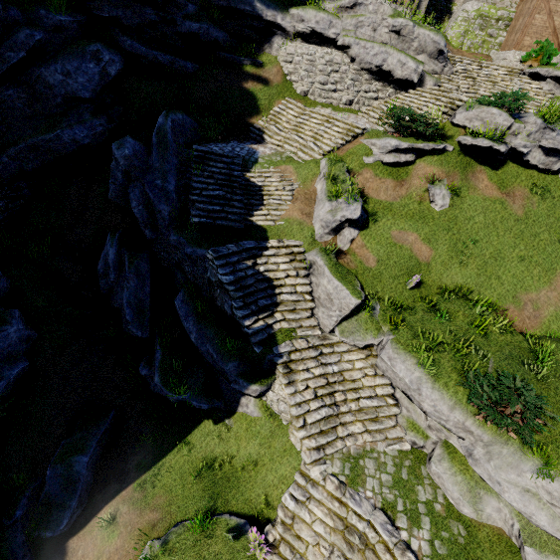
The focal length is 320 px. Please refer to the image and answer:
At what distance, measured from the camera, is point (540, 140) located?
13.9 m

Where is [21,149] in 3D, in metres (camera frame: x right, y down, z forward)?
(-10.71, -5.41, 12.57)

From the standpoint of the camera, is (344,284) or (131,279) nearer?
(344,284)

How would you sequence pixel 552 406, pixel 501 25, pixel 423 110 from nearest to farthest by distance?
pixel 552 406 → pixel 423 110 → pixel 501 25

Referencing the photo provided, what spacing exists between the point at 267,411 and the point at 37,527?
304 inches

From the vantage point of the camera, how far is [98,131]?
13678 millimetres

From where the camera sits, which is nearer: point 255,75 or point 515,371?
point 515,371

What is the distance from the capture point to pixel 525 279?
43.6 ft

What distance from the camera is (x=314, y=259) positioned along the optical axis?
12719 mm

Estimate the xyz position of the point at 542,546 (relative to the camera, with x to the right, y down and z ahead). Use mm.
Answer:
(6491, 6592, 8372)

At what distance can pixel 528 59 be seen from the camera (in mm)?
19253

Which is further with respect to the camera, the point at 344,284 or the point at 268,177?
the point at 268,177

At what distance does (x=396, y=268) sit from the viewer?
13213 millimetres

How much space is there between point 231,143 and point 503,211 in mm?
12869

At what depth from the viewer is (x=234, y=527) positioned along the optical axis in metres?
9.34

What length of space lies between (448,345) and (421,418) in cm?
260

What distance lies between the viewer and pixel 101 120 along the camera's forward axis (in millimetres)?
13692

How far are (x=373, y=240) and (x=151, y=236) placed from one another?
9.54 meters

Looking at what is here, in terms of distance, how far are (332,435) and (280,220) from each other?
8.33 meters

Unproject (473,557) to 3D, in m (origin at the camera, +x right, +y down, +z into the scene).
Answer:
(5.03, 7.21, 8.73)

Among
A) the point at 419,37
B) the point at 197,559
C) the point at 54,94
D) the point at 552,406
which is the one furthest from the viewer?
the point at 419,37

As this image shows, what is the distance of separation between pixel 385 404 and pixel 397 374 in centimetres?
129

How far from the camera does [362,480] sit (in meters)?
9.75
